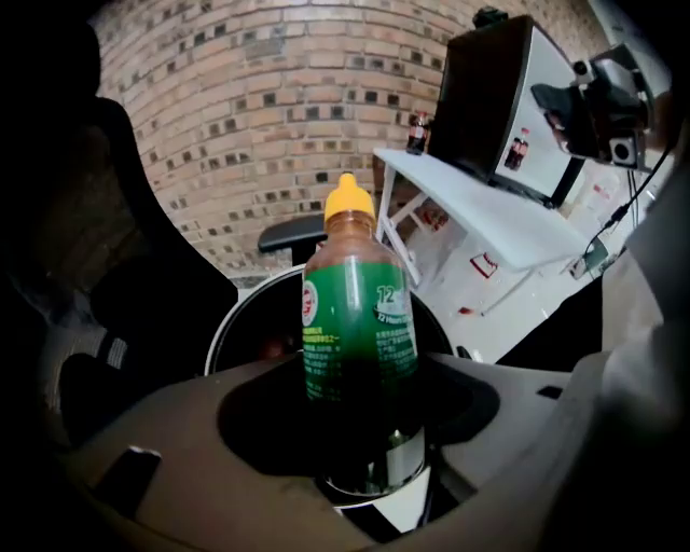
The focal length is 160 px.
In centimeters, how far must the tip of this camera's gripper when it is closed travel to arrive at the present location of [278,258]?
82.6

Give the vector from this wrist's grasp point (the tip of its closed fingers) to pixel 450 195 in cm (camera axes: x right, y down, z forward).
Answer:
(15.3, -18.8, 13.6)

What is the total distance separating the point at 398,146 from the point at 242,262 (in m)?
0.917

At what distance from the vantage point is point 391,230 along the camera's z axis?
22.67 inches

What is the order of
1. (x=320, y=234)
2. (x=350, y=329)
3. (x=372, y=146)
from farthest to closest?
1. (x=372, y=146)
2. (x=320, y=234)
3. (x=350, y=329)

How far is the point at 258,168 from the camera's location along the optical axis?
0.475m

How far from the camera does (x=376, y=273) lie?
0.095m

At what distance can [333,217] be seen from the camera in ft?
0.385

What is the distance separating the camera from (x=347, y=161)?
53.2cm

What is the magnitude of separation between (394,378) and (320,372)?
43mm

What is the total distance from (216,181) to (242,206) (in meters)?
0.142

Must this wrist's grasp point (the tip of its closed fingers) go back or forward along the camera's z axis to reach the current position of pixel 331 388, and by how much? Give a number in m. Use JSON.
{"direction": "back", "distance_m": 0.028}

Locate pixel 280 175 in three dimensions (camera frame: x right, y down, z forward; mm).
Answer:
(-281, -360, 517)

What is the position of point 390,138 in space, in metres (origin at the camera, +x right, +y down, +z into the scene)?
(0.122, -0.487, 0.486)

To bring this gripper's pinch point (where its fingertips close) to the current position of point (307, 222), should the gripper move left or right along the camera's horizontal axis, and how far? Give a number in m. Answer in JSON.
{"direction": "left", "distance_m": 0.116}

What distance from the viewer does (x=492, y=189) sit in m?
0.324

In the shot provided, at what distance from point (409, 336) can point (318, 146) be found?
2.062ft

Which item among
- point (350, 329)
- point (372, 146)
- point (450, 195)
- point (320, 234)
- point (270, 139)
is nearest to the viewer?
point (350, 329)

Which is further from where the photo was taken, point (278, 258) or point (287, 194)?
point (278, 258)

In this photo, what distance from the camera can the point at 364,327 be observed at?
0.285 ft

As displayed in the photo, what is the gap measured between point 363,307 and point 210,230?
2.833 ft

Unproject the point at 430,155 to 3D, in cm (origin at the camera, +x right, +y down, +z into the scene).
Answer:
(28.3, -45.2, 51.8)

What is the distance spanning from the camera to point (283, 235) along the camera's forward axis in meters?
0.313

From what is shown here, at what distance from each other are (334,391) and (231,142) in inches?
28.27

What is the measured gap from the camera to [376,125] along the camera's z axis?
1.465ft

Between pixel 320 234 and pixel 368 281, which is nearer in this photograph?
pixel 368 281

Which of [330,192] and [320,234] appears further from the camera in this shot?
[330,192]
